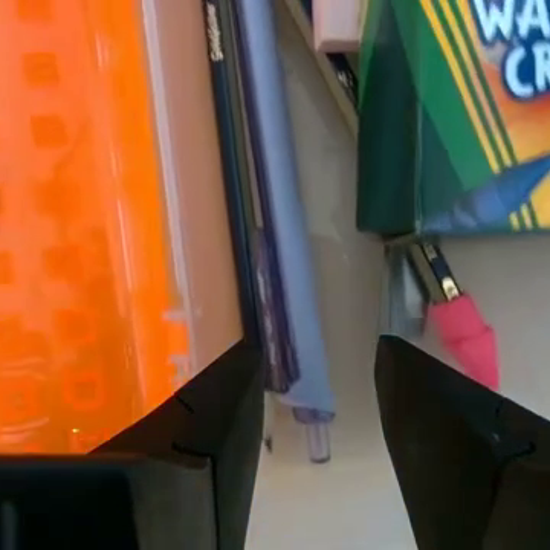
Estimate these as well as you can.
The crayon box at pixel (x=537, y=113) is located 0.070 metres from the end effector's fingertips.
